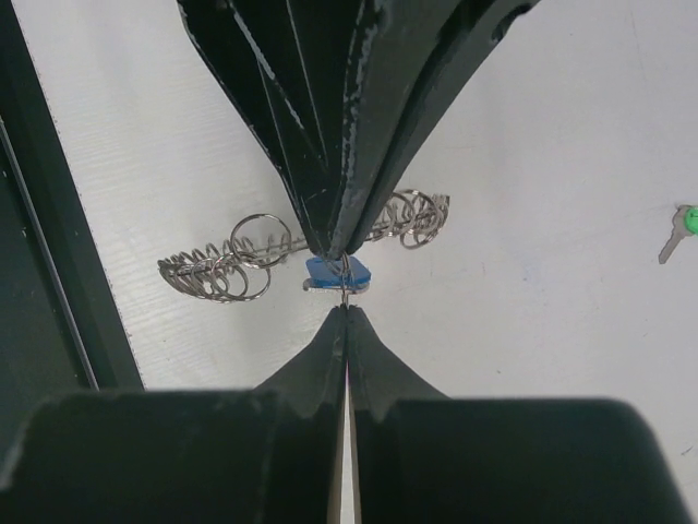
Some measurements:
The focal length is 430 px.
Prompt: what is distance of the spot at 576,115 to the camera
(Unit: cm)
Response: 34.0 cm

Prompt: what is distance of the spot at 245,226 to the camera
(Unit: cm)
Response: 30.3 cm

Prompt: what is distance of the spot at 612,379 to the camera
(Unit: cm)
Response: 36.0 cm

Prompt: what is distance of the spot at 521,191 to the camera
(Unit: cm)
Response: 33.6 cm

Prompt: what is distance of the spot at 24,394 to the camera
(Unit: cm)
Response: 28.4 cm

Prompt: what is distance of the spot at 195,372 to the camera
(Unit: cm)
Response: 30.4 cm

